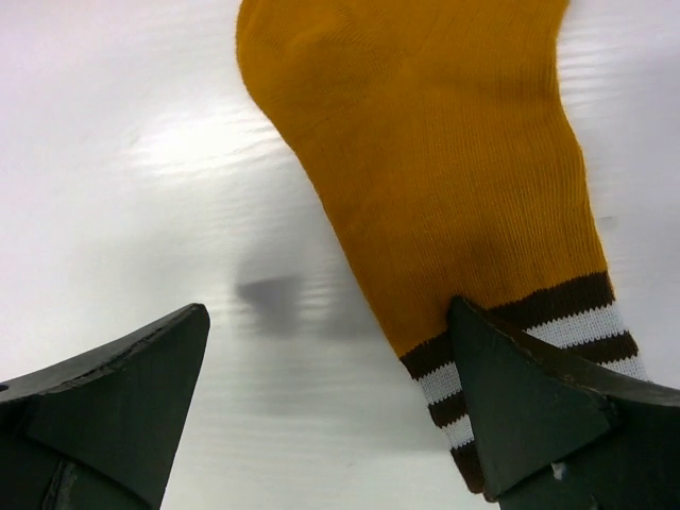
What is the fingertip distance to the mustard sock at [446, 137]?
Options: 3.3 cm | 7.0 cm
7.0 cm
